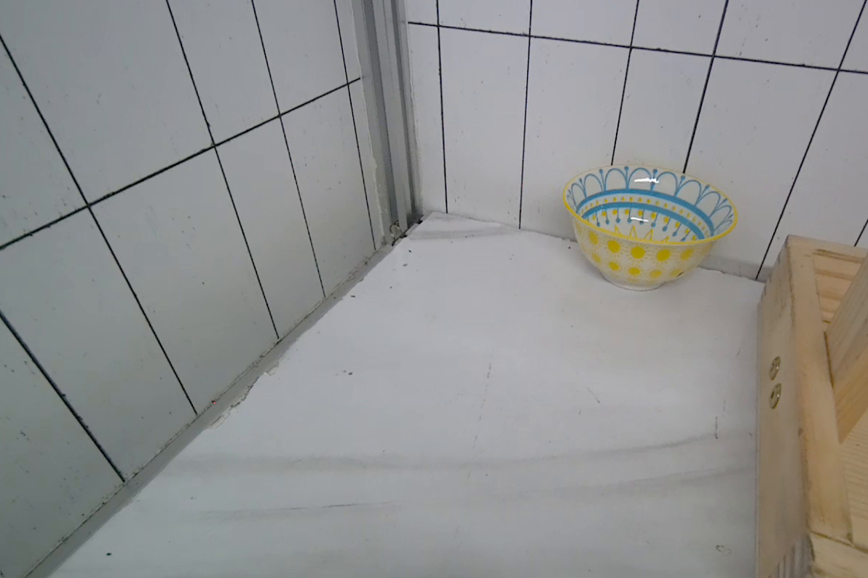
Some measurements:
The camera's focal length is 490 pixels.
<question>Is the breadth of the patterned bowl smaller than 0.05 meters? Answer yes or no.</question>
<answer>no</answer>
<question>How far is the patterned bowl from me, looking through this camera?</question>
<answer>I'd say 0.369 meters.</answer>
